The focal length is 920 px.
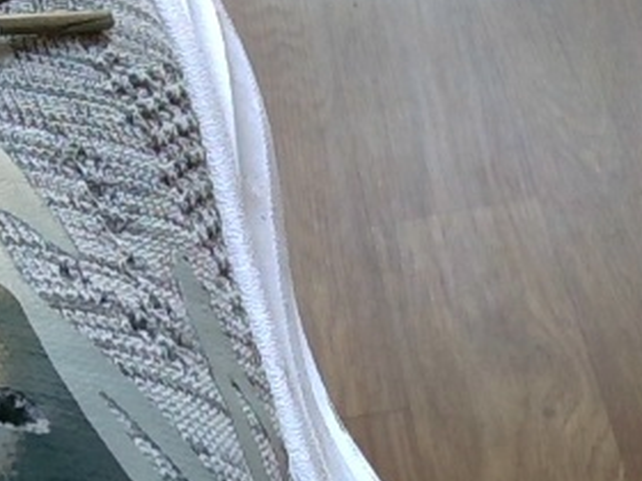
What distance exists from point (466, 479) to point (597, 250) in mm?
175

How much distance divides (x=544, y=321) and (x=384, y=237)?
116 millimetres

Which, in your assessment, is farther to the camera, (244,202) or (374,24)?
(374,24)

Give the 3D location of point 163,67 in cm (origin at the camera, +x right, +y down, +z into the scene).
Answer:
(-2.2, -2.4, 12.6)

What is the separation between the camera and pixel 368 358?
0.577m

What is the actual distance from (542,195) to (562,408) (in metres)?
0.150

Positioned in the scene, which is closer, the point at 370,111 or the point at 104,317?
the point at 104,317

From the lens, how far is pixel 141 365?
81 mm

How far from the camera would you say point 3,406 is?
64mm

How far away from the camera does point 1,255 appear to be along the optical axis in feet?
0.262

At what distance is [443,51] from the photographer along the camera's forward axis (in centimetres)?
70.4

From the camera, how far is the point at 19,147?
9.8 centimetres

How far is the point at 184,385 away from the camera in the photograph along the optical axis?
84 millimetres

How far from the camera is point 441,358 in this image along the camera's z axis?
57.5cm

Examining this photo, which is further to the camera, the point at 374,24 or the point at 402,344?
the point at 374,24

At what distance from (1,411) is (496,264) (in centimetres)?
55.9

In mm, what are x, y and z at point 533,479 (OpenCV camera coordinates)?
(121, 138, 535)

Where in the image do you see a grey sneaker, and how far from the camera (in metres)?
(60, 115), 0.106 metres
